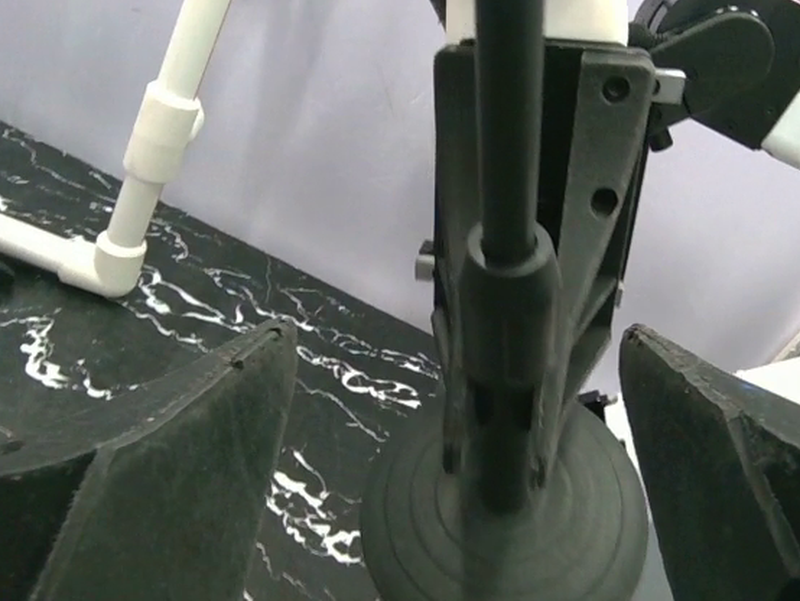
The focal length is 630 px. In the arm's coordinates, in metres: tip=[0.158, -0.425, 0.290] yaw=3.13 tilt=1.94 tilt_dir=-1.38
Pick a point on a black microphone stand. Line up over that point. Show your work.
Black microphone stand: pixel (509, 269)
Where the gripper would land: (455, 334)
Error right in the image ≈ 0.000 m
Error up in the image ≈ -0.008 m (measured parallel to the ground, though from here the point appears above the landing spot)
Image right, in the arm's axes = (cos(yaw), sin(yaw)) = (cos(3.13), sin(3.13)) = (-1.000, 0.012)
Image up, in the arm's axes = (-sin(yaw), cos(yaw)) = (-0.012, -1.000)
Move = error right × image right + error up × image up = 0.000 × (-1.000, 0.012) + (-0.008) × (-0.012, -1.000) = (0.000, 0.008) m
Goal = tip + move = (0.158, -0.425) + (0.000, 0.008) = (0.158, -0.417) m
Distance to move = √(0.000² + 0.008²) = 0.008 m
Lined up before moving (within 0.02 m)? 0.008 < 0.02, so yes
